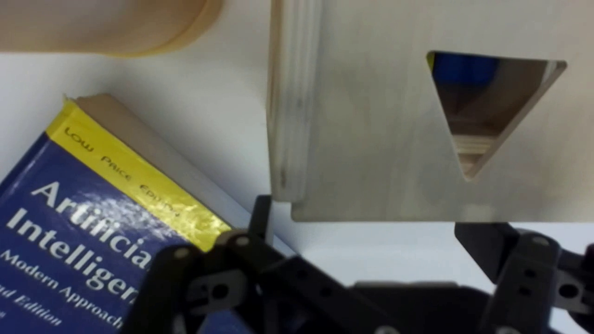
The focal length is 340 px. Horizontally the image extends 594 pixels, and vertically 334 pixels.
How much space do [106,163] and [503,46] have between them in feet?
0.609

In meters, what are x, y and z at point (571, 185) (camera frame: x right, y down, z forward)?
(0.096, 0.006, 0.121)

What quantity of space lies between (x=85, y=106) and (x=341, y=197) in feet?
0.476

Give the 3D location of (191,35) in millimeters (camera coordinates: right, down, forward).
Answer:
(-64, -78, 201)

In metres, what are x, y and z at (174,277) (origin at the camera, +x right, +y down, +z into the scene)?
(-0.035, 0.031, 0.096)

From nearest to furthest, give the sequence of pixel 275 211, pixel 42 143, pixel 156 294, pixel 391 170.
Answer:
pixel 156 294, pixel 391 170, pixel 42 143, pixel 275 211

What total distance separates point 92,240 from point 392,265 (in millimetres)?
215

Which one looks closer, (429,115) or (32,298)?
(429,115)

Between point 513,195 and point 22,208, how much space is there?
0.771 feet

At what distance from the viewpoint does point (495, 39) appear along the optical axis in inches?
3.86

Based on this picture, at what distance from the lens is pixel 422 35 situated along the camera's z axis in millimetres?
96

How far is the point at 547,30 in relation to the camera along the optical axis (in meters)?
0.098

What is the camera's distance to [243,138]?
226mm

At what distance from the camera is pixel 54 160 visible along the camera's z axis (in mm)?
178

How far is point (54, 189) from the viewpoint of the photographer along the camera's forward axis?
18.3cm

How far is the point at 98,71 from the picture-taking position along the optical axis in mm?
206

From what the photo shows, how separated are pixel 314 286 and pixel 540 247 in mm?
79

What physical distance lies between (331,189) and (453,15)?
6.2cm

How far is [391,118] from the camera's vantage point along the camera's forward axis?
105mm

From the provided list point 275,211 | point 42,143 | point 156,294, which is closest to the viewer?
point 156,294

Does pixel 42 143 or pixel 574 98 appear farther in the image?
pixel 42 143

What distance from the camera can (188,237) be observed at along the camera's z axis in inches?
8.02
